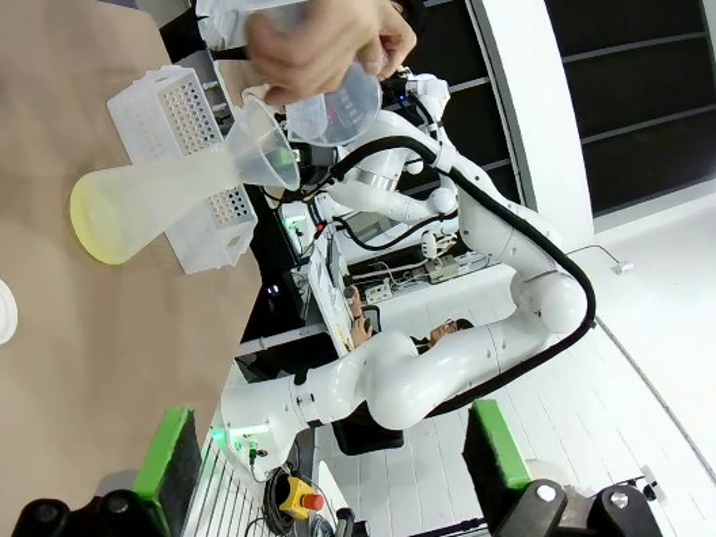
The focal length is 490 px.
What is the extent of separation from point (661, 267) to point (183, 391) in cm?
447.3

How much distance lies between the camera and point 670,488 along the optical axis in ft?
7.416

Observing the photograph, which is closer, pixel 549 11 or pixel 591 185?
pixel 549 11

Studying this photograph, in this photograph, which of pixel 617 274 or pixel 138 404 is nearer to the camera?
pixel 138 404

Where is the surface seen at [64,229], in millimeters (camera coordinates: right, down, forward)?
(-286, -39, 419)

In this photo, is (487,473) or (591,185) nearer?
(487,473)

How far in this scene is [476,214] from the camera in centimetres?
82.8

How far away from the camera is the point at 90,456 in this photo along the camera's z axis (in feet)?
1.169

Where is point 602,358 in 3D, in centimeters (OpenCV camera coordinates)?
(185.5, 66.8, 335.2)

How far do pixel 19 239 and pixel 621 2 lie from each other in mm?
5174

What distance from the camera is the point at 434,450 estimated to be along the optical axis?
3212mm

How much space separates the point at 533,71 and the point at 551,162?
2.924ft

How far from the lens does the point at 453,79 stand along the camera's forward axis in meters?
4.386

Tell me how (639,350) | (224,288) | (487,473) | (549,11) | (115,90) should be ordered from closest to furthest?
(487,473) → (115,90) → (224,288) → (639,350) → (549,11)

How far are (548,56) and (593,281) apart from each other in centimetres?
209.2

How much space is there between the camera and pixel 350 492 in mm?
3124

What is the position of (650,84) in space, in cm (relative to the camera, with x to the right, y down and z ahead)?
(299.6, -187.7, 414.6)

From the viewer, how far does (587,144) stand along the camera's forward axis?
4.429m

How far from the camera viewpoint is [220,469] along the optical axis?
2.732 ft

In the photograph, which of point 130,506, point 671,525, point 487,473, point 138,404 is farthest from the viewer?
point 671,525

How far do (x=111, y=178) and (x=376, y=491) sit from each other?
3.083 meters

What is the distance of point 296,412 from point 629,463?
8.555 feet

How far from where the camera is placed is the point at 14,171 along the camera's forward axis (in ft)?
1.183
